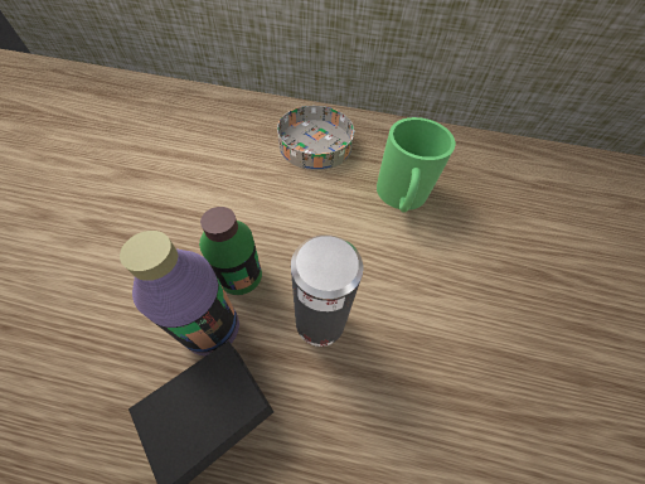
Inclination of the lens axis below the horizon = 57 degrees
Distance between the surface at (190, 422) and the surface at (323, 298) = 14 centimetres
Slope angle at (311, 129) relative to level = 0 degrees
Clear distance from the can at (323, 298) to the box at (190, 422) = 6 centimetres
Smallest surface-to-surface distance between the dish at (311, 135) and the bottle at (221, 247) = 17 centimetres
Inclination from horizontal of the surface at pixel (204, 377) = 0 degrees
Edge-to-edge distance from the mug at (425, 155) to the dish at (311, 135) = 6 centimetres
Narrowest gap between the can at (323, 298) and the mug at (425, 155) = 14 centimetres
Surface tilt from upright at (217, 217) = 90 degrees
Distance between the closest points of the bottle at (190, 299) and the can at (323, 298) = 6 centimetres
